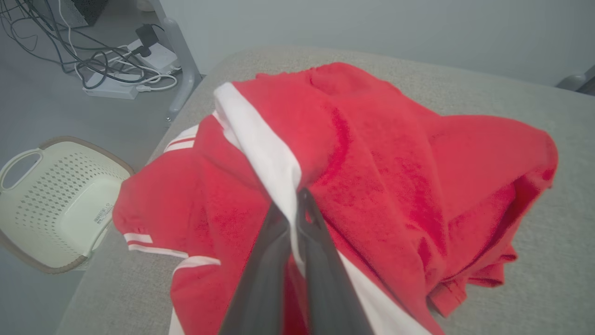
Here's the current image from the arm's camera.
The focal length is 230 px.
Distance from the cream perforated basket @ (x=51, y=196) to the white power strip @ (x=111, y=88)? Roughly is fine. Tell me briefly.

Roughly 17 inches.

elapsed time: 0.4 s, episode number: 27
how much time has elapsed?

0.4 s

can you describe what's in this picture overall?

a crumpled red garment or cloth with white trim lies on a grey surface, with dark gripper fingers reaching over it. to the left, lower down, there's a cream basket with holes in it, plus a tangle of cables and white power gear. a plain pale wall or panel runs along the back.

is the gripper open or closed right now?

looks closed or nearly closed

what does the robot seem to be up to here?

it seems to be handling a piece of red fabric, maybe picking it up or folding it.

